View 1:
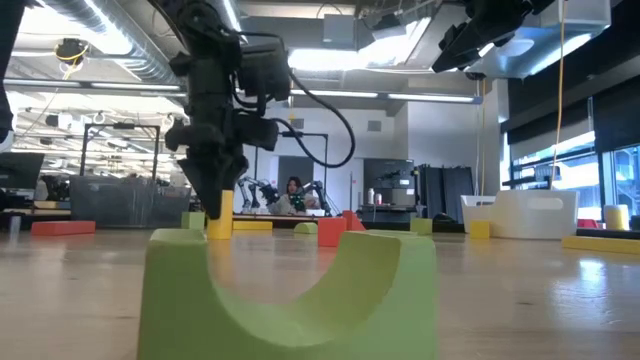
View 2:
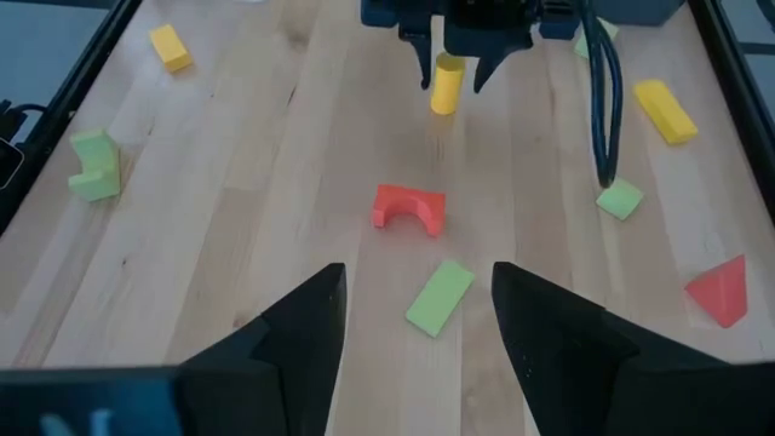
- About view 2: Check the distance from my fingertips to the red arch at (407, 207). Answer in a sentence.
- The fingertips are 25.3 cm from the red arch at (407, 207).
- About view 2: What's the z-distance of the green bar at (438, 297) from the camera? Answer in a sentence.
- The green bar at (438, 297) sits about 32.5 cm away.
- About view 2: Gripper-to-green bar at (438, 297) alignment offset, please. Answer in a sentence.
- Move 3.3 cm right and 12.1 cm down to align with the green bar at (438, 297).
